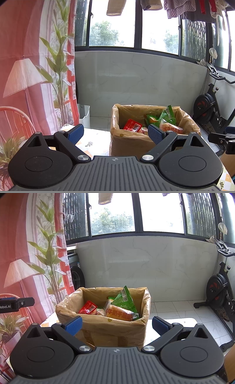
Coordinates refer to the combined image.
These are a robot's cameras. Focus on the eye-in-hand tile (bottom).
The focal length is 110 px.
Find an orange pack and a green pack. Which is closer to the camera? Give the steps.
Orange pack: pixel (120, 314), depth: about 32.2 cm
Green pack: pixel (124, 300), depth: about 37.9 cm
Depths: 32.2 < 37.9
Closer to the camera: orange pack
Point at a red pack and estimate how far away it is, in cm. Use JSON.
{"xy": [88, 307], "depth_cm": 43.1}
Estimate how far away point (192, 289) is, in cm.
143.1
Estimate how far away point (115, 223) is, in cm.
137.6
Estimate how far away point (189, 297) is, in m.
1.497
